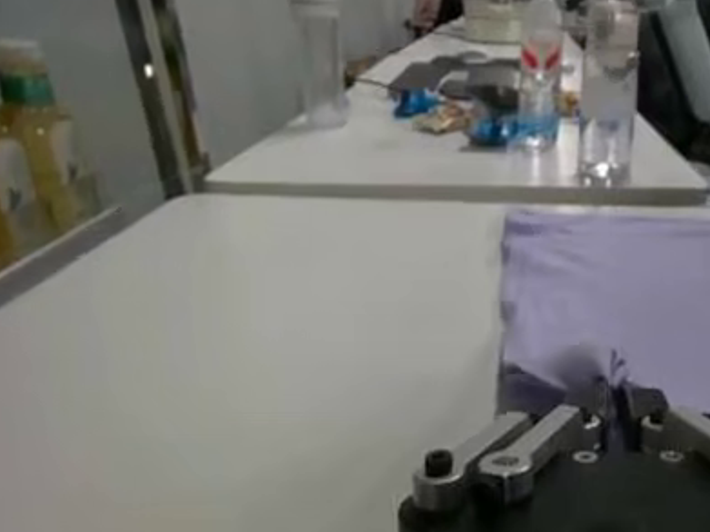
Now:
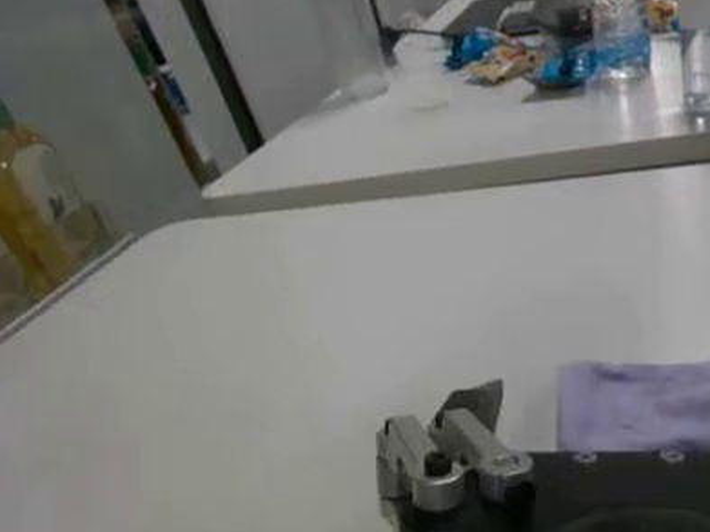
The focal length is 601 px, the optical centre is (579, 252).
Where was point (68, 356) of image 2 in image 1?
[147, 263]
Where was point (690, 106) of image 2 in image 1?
[582, 170]
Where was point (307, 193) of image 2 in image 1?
[294, 189]
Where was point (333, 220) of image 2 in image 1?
[324, 207]
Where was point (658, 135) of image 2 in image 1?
[557, 184]
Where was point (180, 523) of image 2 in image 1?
[272, 341]
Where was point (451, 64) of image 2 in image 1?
[399, 112]
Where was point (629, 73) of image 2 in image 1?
[541, 142]
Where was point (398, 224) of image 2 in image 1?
[375, 215]
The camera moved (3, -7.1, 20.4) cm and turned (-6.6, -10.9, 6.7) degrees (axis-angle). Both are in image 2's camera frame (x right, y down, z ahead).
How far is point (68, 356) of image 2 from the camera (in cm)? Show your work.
Same point in image 1: (147, 263)
Lens distortion: too large to triangulate
Estimated depth ≈ 32.1 cm
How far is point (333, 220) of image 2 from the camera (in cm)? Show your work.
Same point in image 1: (324, 207)
Lens distortion: small
Without the rotation = (324, 207) rotated by (6.6, 10.9, -6.7) degrees = (441, 164)
Disparity in x = 441 − 333 = 108 px
Pixels from centre = 441 − 579 = -138 px
Depth = (focal length × move right − pixels from centre × move ahead) ÷ disparity = (601 × 3 − (-138) × 20.4) ÷ 108 = (1803 − (-2815.2)) ÷ 108 = 4618.2 ÷ 108 = 42.8 cm
